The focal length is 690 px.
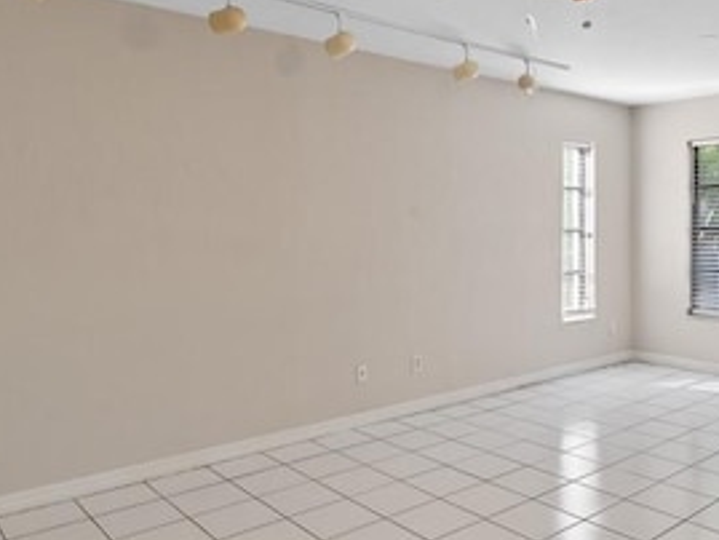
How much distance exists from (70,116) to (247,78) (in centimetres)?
102

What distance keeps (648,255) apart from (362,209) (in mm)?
3301

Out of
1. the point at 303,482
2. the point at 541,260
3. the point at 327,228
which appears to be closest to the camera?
the point at 303,482

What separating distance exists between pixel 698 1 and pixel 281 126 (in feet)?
8.55

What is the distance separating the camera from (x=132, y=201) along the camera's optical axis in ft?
13.3

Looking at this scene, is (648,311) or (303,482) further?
(648,311)

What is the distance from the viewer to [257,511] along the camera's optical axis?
3.62 meters

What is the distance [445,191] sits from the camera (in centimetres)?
530

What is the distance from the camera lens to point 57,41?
150 inches

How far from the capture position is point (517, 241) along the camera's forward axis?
19.0 ft

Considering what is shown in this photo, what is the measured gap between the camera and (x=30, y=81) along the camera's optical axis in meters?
3.75

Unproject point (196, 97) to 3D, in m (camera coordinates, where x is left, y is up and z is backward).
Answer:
(0.91, 1.02, -4.21)

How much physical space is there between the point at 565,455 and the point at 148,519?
2.27 meters

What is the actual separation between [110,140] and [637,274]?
4977mm

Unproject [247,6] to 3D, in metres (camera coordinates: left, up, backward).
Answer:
(0.60, 1.49, -3.95)

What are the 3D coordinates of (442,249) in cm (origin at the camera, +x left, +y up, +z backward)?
(-67, 17, -532)

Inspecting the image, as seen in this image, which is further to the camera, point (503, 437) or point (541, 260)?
point (541, 260)

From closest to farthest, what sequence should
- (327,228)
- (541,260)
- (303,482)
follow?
(303,482)
(327,228)
(541,260)

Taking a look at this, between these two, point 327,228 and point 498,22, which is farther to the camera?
point 327,228

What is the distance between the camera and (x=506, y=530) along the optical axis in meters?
3.18

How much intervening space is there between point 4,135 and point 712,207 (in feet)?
18.0

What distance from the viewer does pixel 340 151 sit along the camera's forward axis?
4.77 m

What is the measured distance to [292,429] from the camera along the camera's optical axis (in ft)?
15.3
